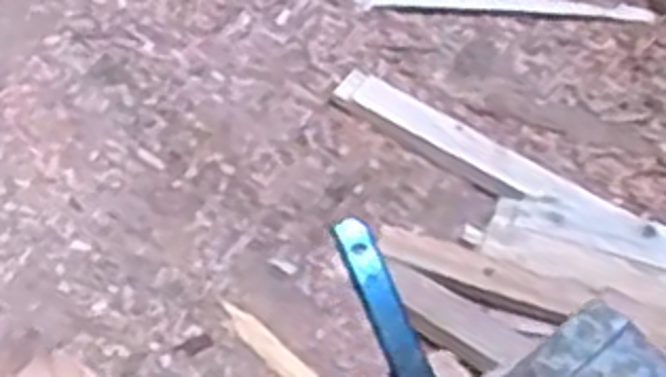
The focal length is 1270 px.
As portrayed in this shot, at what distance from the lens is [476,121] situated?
1.48 m

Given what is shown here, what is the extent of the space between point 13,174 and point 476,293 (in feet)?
1.66

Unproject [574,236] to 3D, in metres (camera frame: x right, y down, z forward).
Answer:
(0.253, 0.050, 1.333)

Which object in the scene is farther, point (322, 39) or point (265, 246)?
point (322, 39)

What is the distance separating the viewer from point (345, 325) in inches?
51.38

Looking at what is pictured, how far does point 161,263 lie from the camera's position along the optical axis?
1323mm

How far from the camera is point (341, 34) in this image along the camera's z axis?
5.025 feet

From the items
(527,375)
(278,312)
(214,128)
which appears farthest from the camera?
(214,128)

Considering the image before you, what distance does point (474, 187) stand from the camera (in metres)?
1.40

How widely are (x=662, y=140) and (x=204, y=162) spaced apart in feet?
1.73

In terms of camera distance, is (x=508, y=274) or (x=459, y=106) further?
(x=459, y=106)

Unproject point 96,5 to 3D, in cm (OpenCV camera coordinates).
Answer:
(-28.5, -22.0, 155.3)

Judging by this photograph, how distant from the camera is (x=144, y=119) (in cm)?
143.4

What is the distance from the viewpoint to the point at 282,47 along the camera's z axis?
152.2 centimetres

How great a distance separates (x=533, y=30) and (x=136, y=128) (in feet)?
1.65

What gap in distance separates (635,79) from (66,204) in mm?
689

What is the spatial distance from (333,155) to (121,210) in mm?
243

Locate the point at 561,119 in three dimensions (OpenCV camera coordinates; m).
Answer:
(0.268, -0.081, 1.498)

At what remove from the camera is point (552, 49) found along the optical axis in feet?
5.14

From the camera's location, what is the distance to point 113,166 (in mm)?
1396

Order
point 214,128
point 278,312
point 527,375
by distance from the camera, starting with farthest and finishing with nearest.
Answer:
point 214,128, point 278,312, point 527,375

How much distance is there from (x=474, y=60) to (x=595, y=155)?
0.647 feet
